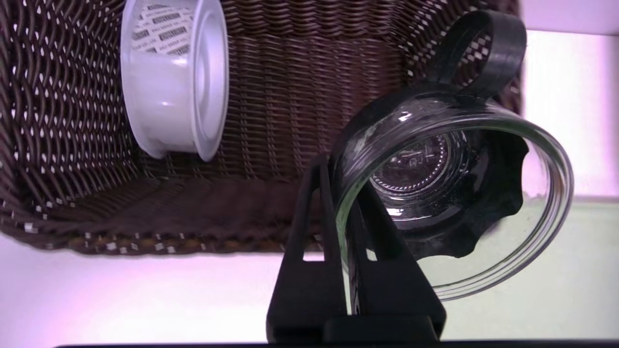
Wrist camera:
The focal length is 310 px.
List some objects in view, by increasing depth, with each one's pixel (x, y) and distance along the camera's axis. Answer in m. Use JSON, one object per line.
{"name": "white plastic tape roll", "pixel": [175, 66], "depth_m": 0.160}
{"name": "brown wicker basket", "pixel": [74, 175], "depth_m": 0.198}

